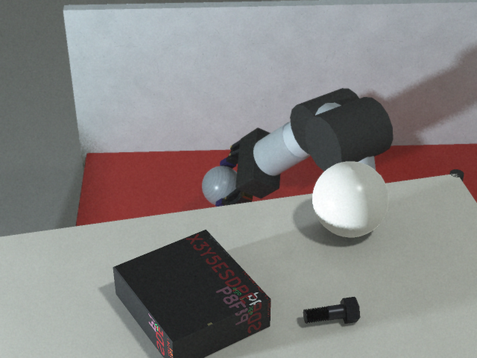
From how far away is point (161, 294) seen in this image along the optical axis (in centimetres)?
61.8

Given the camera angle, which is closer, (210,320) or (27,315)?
(210,320)

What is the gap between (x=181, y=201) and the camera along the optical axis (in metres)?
1.718

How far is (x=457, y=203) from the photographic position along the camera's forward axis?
0.738m

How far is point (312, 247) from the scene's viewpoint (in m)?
0.697

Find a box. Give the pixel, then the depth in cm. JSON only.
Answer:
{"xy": [191, 297], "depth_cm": 61.6}

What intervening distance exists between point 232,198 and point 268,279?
2.681 ft

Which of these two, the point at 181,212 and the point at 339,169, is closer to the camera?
the point at 339,169

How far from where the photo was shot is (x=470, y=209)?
0.732 m

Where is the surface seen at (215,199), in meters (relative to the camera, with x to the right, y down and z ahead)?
(-0.037, 0.033, 1.521)

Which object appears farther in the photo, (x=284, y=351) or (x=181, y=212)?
(x=181, y=212)

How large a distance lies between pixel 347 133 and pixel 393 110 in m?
0.702

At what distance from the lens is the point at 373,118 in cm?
114.8

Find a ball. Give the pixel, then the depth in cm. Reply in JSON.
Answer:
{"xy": [350, 199], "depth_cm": 66.9}

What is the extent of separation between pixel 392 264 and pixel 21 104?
9.329 ft

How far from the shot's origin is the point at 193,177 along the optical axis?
1.775 metres

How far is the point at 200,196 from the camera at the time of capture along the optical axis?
172.8 centimetres

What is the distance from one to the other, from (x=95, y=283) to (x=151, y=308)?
74 mm

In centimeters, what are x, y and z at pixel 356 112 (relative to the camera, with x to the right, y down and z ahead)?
(14.5, -8.2, 114.8)
